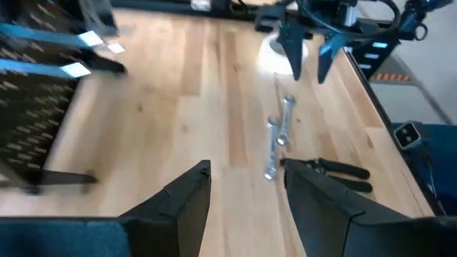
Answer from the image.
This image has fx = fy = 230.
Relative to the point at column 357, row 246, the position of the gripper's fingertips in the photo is higher.
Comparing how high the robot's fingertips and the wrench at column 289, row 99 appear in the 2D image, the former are lower.
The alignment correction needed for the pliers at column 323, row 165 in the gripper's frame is 15.4cm right and 14.2cm down.
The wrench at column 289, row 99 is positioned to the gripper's right.
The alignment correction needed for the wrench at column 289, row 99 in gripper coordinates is 11.9cm right and 5.4cm down.
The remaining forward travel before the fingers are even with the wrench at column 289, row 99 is 40.4cm.
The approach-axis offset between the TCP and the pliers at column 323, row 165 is 26.8cm.
